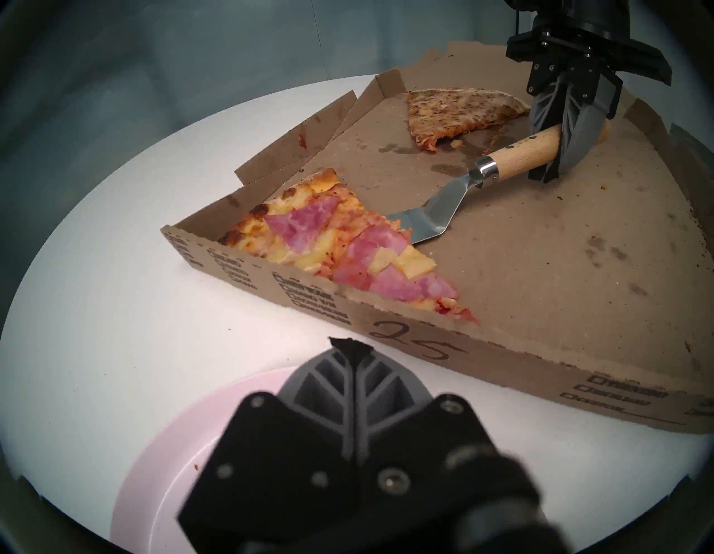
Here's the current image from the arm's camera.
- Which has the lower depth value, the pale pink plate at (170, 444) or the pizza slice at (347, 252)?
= pale pink plate
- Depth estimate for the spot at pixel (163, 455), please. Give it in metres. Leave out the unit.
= 0.114
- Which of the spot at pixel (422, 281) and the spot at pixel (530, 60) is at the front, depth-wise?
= spot at pixel (422, 281)
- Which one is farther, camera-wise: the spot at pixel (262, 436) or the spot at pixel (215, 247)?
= spot at pixel (215, 247)
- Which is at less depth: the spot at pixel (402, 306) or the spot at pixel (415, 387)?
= spot at pixel (415, 387)
